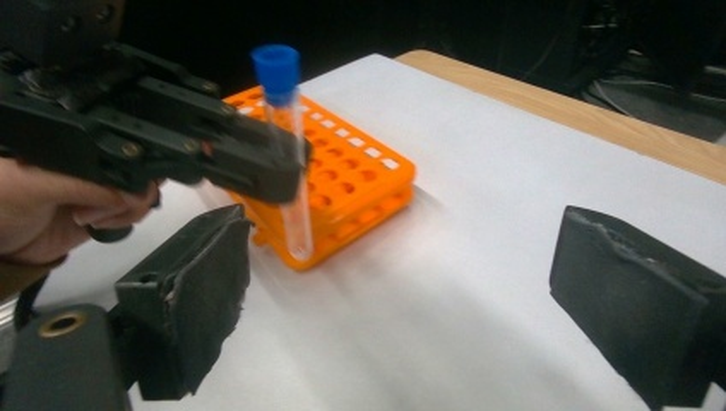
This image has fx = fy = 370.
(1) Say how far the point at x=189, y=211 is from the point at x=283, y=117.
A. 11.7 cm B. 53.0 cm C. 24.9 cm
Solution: C.
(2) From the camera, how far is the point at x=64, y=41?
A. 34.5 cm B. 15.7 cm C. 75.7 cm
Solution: B.
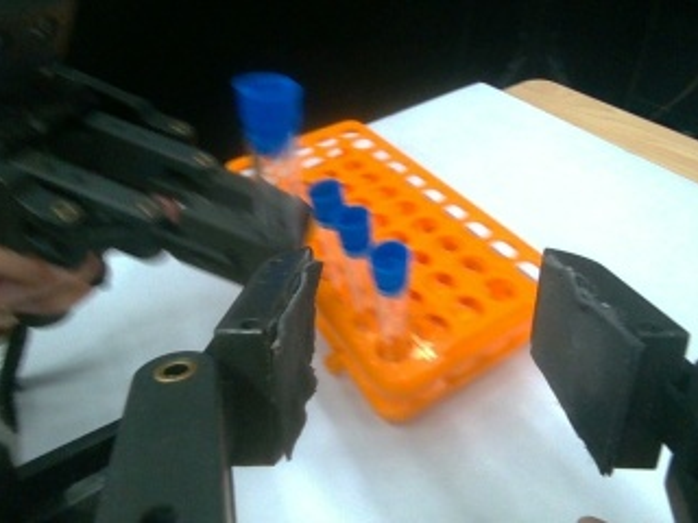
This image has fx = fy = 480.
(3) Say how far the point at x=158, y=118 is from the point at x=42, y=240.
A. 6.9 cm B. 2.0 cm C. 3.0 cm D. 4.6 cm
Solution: A.
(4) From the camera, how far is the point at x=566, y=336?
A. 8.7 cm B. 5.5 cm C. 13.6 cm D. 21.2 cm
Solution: A.
